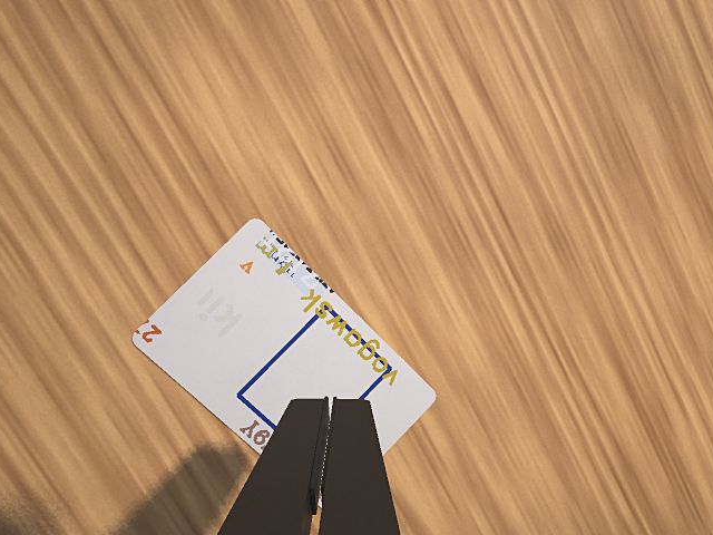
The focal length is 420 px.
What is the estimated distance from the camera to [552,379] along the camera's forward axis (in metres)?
0.149

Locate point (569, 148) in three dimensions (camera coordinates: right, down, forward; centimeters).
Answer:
(7.4, -4.1, 14.5)

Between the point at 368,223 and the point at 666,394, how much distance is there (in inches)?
5.12

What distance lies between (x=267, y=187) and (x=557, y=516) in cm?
15.6

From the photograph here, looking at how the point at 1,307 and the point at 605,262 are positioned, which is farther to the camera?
the point at 605,262

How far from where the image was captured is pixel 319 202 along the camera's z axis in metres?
0.134

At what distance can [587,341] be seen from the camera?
150mm

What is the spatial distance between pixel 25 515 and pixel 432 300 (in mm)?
142

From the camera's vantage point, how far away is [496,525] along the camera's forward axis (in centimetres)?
15.0

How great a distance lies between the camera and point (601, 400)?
0.501 ft

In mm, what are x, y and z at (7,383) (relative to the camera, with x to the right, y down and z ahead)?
(-103, 34, 125)

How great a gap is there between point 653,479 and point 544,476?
0.148 feet

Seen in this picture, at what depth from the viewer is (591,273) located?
0.149 meters

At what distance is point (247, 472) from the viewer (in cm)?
13.7

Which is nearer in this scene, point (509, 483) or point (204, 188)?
point (204, 188)

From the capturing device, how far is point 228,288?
0.131m
